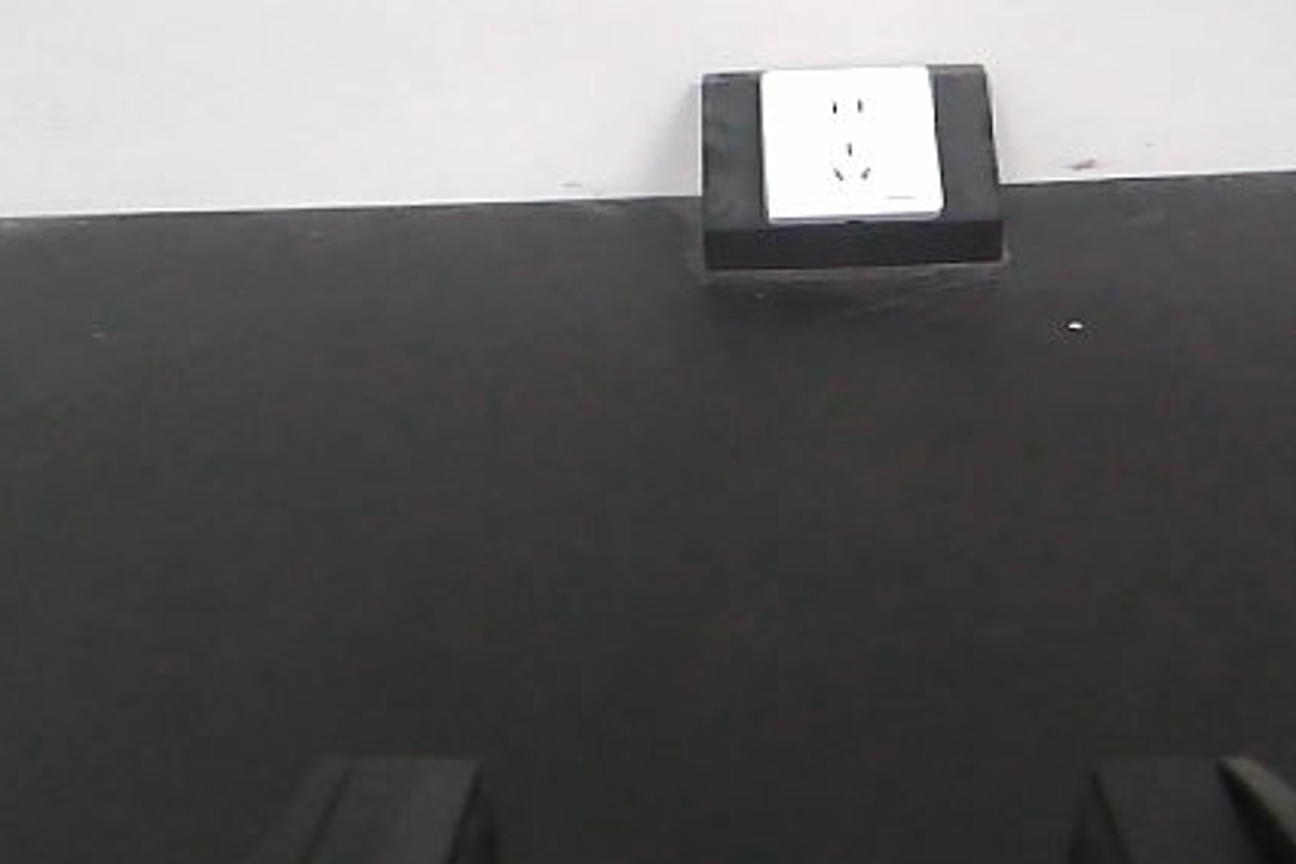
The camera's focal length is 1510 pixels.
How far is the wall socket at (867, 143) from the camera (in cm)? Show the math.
Real size ≈ 8.4 cm
Endpoints: (765, 148), (936, 141)
Apparent size = √((936 - 765)² + (148 - 141)²) = 171 px
Depth = focal length · real size / apparent size = 1510 · 8.4 / 171 = 74.2 cm
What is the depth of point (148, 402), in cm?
65.9
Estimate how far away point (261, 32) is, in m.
0.756
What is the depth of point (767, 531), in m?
0.574
